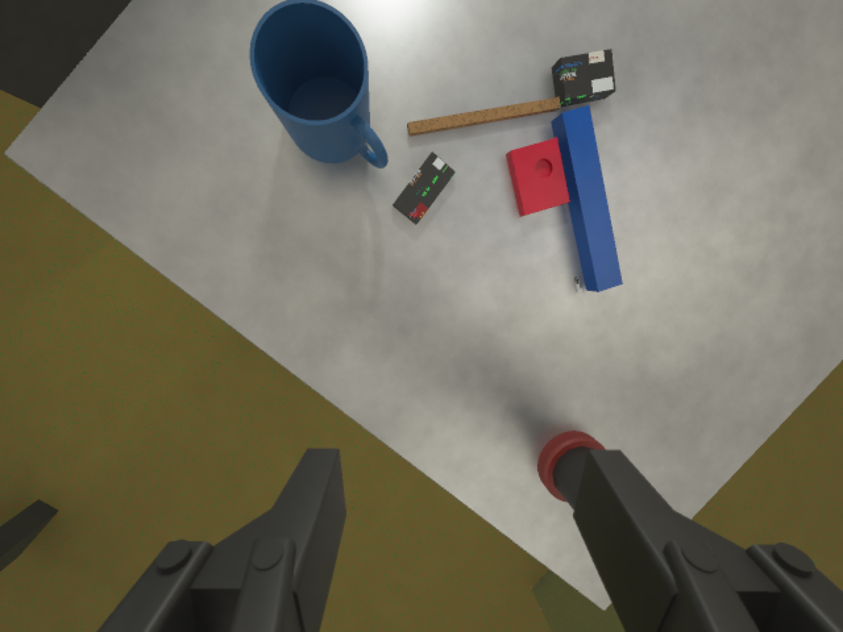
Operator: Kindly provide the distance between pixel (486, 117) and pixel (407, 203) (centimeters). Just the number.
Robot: 12
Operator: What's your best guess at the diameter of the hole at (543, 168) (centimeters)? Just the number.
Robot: 2
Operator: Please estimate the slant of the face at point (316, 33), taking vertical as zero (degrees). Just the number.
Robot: 0
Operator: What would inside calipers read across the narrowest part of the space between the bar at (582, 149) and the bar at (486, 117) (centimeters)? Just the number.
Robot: 1
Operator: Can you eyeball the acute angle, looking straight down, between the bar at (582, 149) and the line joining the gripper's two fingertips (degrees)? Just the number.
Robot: 73
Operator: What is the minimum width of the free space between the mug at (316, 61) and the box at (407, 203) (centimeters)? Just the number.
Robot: 4
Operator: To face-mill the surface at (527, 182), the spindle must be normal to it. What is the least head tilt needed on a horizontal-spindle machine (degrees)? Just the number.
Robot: 90
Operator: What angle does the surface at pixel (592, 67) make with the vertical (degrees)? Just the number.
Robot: 90
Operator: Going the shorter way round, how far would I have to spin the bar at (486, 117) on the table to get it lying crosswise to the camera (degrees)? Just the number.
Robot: 12
